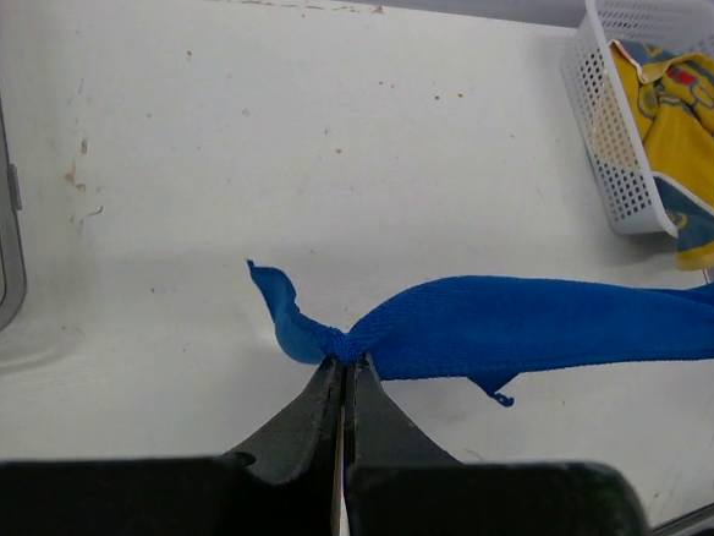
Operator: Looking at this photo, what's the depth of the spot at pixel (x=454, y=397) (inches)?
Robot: Around 20.2 inches
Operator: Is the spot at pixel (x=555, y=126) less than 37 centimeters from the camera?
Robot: No
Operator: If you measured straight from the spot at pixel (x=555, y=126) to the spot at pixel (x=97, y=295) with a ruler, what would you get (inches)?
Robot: Around 23.6 inches
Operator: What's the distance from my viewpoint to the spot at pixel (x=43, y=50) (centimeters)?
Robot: Around 47.6 centimeters
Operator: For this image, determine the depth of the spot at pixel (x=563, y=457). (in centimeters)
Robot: Around 53.3 centimeters
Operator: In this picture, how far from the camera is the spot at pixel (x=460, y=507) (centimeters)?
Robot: Around 3.1 centimeters
